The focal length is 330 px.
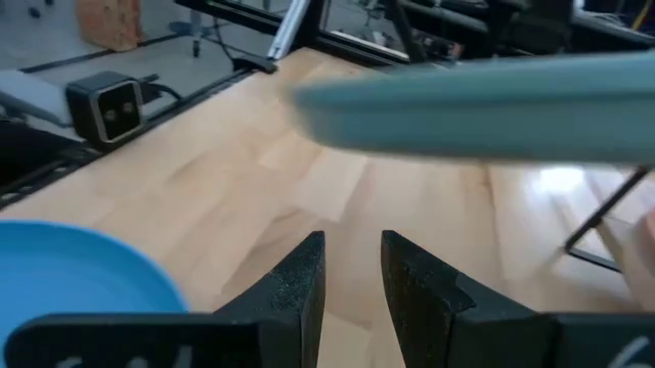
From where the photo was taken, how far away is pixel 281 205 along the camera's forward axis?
26.2 cm

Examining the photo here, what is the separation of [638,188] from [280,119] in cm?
48.8

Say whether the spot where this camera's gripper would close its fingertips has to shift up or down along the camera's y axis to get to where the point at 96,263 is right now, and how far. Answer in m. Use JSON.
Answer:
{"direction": "down", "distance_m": 0.022}

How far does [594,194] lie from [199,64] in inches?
87.27

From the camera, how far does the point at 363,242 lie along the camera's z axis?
0.25 metres

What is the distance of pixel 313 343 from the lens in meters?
0.08

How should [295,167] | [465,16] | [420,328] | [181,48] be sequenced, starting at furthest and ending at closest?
1. [181,48]
2. [465,16]
3. [295,167]
4. [420,328]

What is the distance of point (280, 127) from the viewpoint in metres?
0.35

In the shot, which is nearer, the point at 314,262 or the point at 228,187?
the point at 314,262

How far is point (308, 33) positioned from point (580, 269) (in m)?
0.51

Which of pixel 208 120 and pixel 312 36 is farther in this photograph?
pixel 312 36

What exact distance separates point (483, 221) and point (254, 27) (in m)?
0.51

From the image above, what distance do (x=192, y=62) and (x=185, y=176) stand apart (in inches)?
85.33

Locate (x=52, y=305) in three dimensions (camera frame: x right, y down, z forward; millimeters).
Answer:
(-132, 59, 161)

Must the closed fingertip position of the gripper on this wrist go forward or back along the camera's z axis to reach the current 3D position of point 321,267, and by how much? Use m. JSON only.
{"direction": "back", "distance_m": 0.020}

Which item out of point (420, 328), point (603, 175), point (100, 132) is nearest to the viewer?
point (420, 328)

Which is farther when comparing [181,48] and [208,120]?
[181,48]

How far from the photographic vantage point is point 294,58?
0.53 metres

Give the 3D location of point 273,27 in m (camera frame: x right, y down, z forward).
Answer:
(-0.087, -0.277, 0.579)

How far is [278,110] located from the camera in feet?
1.25

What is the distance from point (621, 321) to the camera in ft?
0.11

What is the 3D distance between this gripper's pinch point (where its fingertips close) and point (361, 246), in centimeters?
14.2

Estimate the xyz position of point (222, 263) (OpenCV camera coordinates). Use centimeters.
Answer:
(-6.3, 4.9, 20.9)

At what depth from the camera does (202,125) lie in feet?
1.06

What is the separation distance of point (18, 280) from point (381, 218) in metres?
0.23

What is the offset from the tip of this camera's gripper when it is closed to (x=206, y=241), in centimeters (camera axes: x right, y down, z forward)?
(-8.8, 1.9, 11.0)

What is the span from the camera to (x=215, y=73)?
2.08m
